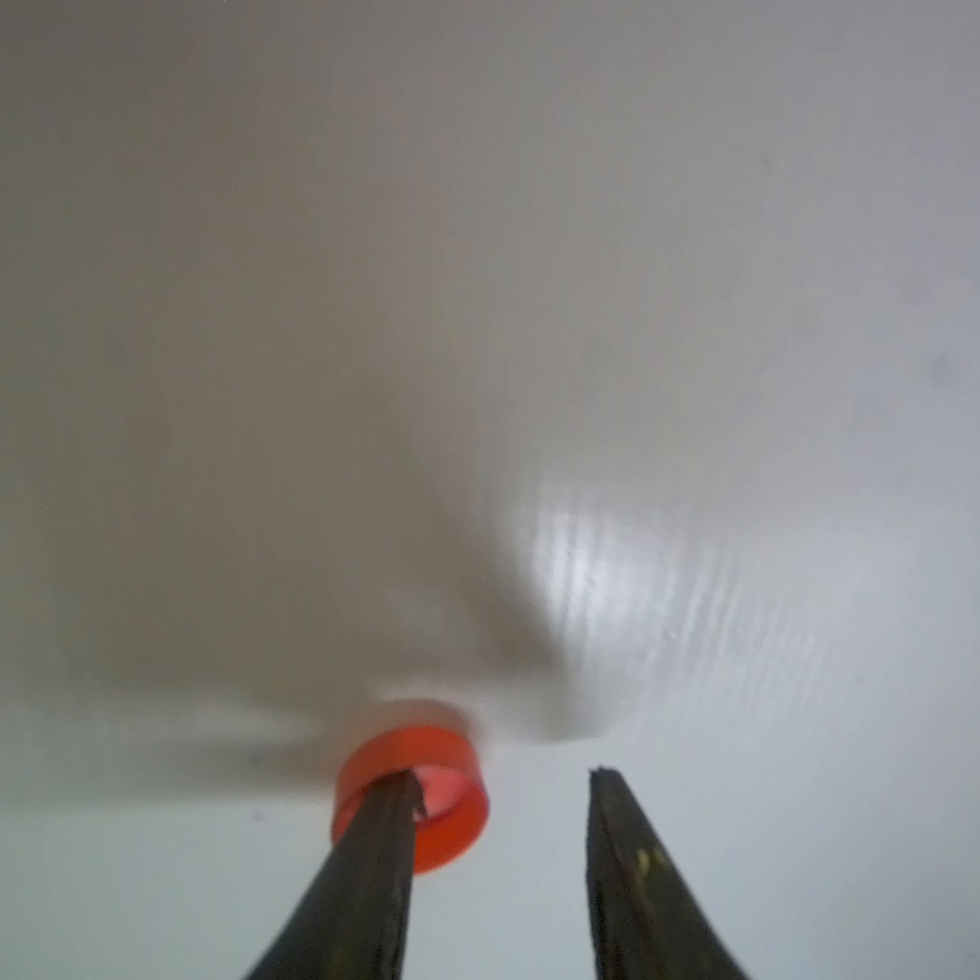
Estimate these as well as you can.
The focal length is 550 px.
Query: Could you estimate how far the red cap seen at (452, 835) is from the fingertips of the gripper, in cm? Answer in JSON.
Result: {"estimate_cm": 1.3}
